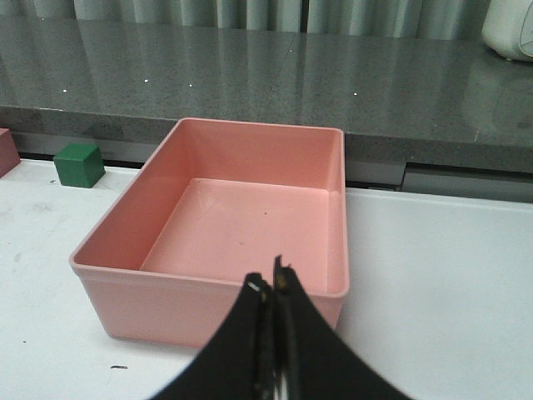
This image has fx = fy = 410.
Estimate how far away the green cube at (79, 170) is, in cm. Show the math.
Physical span ≈ 6.7 cm
Edge pixels: (79, 143), (79, 187)
Span in pixels = 187 - 143 = 44 px
Depth = focal length · physical span / span in pixels = 410 · 6.7 / 44 = 62.4 cm
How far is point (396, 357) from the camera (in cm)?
39.4
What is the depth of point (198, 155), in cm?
62.6
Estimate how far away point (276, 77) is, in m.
0.80
